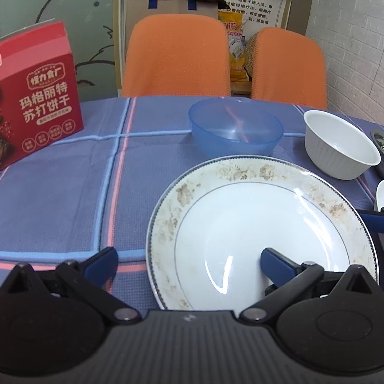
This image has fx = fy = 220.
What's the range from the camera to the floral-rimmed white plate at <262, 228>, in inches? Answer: It's about 6.6 in away.
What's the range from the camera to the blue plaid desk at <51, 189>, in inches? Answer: It's about 7.4 in away.
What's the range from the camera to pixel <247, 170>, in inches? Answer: It's about 7.5 in away.
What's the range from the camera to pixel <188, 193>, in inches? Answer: It's about 6.6 in away.
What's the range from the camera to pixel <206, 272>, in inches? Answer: It's about 5.6 in away.
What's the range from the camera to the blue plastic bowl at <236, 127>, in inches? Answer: It's about 10.9 in away.
